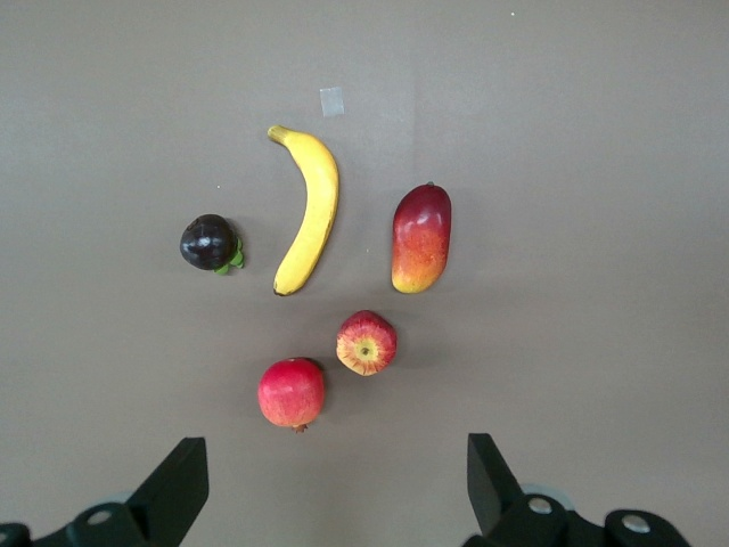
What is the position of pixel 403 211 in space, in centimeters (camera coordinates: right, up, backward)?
(3.8, 7.1, -47.0)

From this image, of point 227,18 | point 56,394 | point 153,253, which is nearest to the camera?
point 227,18

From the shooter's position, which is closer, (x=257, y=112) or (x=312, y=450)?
(x=257, y=112)

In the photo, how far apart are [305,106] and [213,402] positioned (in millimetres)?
382

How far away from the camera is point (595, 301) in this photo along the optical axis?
20.63 inches

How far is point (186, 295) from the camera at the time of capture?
0.540 m

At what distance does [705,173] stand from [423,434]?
45.0 cm

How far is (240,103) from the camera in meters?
0.495

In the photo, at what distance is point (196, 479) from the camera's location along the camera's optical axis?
5.62 inches

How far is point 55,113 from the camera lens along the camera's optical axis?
19.80 inches

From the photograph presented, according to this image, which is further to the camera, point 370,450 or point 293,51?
point 370,450

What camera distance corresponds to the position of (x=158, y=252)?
1.740 ft

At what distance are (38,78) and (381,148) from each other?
1.300 feet

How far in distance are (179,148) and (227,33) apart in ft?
0.450

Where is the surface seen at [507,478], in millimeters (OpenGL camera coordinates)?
(38, -54, -119)

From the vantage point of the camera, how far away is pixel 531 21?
0.470m

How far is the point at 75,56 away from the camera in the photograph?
0.490 m
